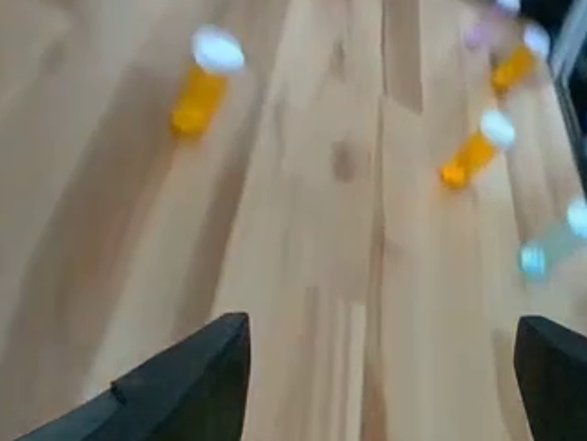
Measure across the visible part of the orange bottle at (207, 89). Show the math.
Physical size ≈ 6.5 cm
Endpoints: (194, 135), (224, 32)
Size in the image = √((224 − 194)² + (135 − 32)²) = 107 px
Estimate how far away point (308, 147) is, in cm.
40.9
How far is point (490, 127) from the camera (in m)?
0.419
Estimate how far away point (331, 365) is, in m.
0.322
